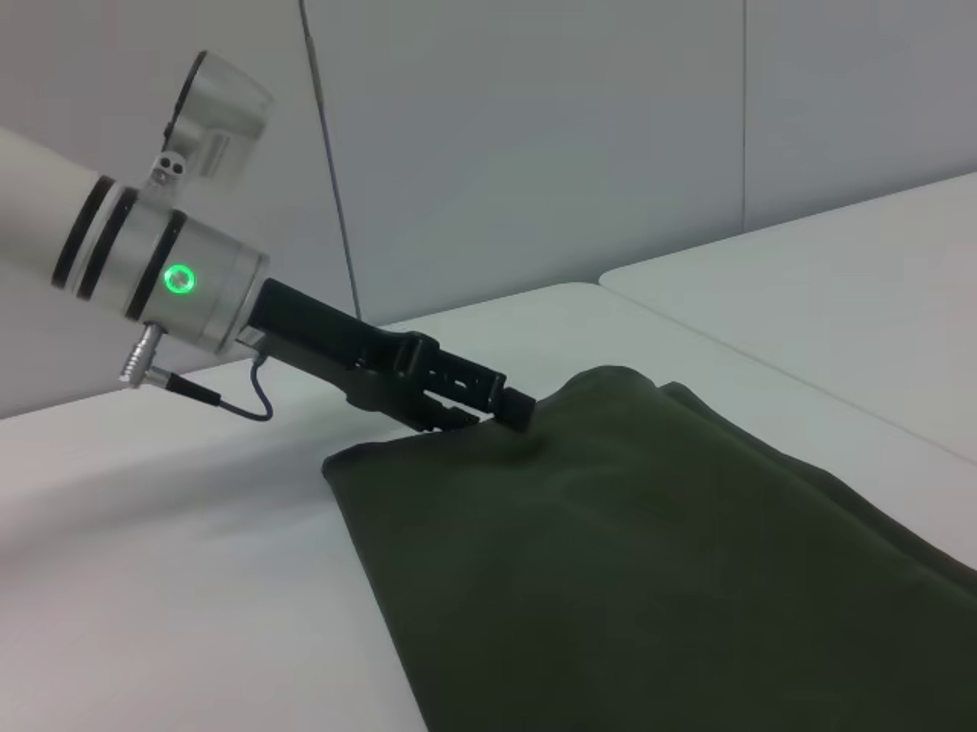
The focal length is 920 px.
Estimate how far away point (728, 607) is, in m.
0.388
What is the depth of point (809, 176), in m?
0.913
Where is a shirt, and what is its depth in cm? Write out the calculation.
Location: (657, 551)
Edges: (356, 549), (938, 549)
Span in the image = 938 - 356 = 582 px
Physical span: about 26.8 cm
Depth = focal length * physical span / span in the image = 920 * 26.8 / 582 = 42.4 cm
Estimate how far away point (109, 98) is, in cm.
63.2
